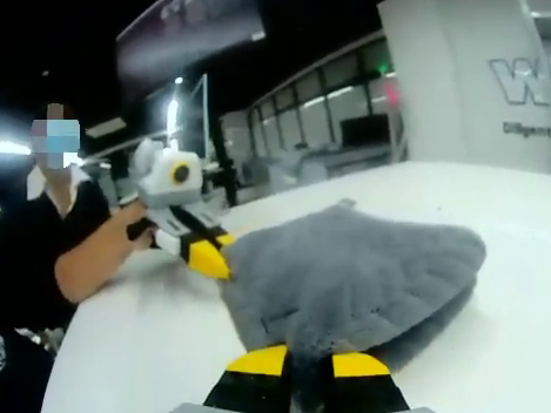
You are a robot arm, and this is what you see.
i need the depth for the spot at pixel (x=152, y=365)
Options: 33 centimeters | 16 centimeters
16 centimeters
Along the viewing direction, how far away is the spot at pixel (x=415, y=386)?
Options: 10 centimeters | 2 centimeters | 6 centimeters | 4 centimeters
10 centimeters
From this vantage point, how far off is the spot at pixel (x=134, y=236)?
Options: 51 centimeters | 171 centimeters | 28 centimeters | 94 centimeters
28 centimeters
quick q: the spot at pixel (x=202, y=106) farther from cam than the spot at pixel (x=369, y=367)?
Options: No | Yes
Yes
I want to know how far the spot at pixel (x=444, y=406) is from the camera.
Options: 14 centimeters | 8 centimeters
8 centimeters
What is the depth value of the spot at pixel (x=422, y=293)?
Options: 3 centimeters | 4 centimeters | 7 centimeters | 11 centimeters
11 centimeters
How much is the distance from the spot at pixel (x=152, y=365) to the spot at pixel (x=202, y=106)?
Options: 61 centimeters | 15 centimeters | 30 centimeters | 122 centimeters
61 centimeters
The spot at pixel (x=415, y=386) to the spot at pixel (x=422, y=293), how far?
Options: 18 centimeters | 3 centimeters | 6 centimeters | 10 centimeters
6 centimeters
